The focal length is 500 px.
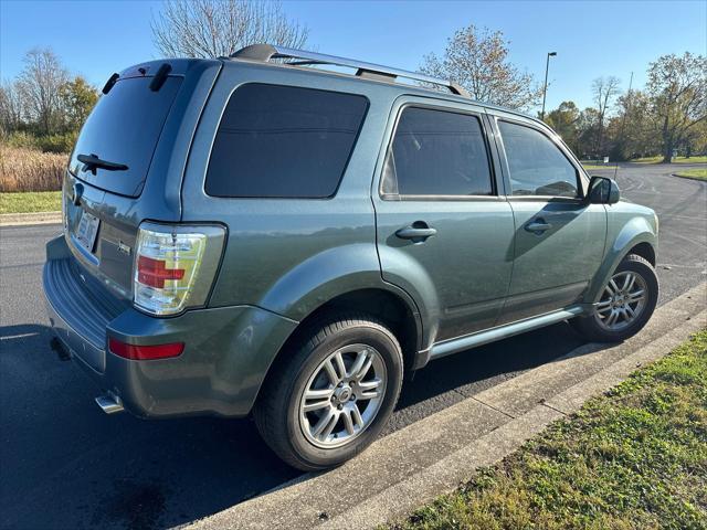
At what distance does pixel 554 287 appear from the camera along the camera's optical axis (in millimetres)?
3650

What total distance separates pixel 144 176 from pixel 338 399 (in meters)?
1.42

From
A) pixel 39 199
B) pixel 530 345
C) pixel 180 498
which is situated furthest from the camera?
pixel 39 199

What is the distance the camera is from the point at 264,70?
2.28 meters

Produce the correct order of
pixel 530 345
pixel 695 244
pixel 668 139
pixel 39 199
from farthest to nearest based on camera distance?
pixel 668 139, pixel 39 199, pixel 695 244, pixel 530 345

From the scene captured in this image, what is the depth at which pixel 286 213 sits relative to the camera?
88.4 inches

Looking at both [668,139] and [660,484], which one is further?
[668,139]

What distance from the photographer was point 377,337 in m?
2.61

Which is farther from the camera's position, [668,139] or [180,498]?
[668,139]

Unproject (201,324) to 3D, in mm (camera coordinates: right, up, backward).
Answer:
(-625, -243, -2070)

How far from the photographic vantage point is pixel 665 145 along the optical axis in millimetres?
65812

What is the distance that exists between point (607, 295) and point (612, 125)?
76976mm

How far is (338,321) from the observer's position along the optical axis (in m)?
2.48

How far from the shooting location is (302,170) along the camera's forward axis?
2.35m

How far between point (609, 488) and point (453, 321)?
1.15 metres

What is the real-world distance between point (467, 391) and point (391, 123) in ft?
6.30

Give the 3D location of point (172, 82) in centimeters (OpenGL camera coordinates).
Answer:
(-81, 82, -225)

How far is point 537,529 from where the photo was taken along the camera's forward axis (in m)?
2.13

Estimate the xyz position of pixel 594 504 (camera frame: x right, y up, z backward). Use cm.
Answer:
(110, -109, -229)

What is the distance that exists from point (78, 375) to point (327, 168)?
245 cm

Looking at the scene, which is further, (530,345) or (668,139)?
(668,139)

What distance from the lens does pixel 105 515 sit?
89.6 inches

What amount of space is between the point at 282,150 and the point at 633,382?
2847mm
